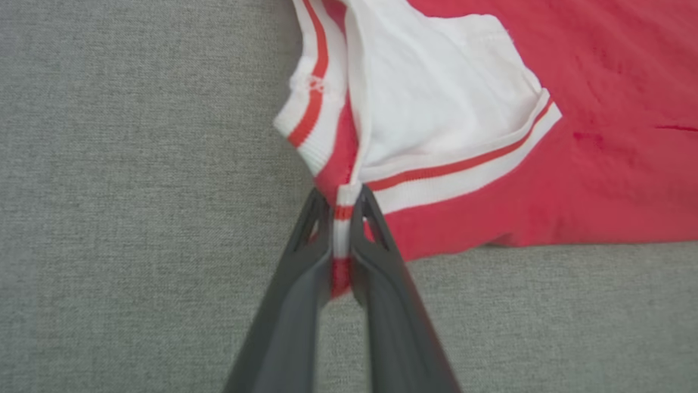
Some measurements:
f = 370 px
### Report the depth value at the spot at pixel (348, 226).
3.5 inches.

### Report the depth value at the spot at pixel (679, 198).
8.2 inches.

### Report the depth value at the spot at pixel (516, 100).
7.2 inches.

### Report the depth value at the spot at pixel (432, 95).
5.8 inches.

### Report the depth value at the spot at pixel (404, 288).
2.9 inches.

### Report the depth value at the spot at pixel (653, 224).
8.0 inches.

